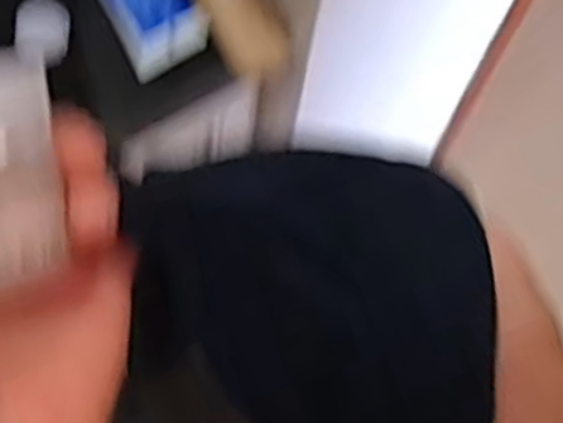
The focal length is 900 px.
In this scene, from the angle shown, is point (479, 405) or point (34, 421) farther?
point (479, 405)

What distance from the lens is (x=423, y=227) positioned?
0.339 metres

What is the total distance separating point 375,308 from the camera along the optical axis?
0.322m

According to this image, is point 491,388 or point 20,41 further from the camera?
point 20,41

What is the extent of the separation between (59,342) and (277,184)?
10.5 centimetres

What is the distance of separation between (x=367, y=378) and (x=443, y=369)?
2.6 cm

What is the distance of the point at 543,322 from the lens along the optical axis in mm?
329

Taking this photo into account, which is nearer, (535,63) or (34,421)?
(34,421)

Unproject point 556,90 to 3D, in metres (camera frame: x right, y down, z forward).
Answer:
(0.560, -0.248, 1.934)

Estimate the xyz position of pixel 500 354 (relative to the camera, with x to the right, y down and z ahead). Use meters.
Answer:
(0.075, 0.049, 0.320)

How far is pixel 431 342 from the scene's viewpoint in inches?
12.56

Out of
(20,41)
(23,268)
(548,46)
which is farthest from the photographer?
(548,46)

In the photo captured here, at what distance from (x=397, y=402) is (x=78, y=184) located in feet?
0.454

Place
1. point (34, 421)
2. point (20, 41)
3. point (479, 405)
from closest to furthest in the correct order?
point (34, 421), point (479, 405), point (20, 41)

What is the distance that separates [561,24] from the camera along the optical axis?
74.73 inches

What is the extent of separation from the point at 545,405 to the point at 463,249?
6.0 centimetres

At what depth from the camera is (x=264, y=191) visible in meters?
0.327

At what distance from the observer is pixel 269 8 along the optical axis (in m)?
0.649

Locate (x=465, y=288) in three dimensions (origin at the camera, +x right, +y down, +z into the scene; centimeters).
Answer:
(6.4, 2.7, 32.6)

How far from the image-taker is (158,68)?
25.26 inches

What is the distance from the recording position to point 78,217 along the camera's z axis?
0.792 ft

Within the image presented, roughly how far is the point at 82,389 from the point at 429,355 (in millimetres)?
126

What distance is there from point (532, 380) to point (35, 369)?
0.169 m
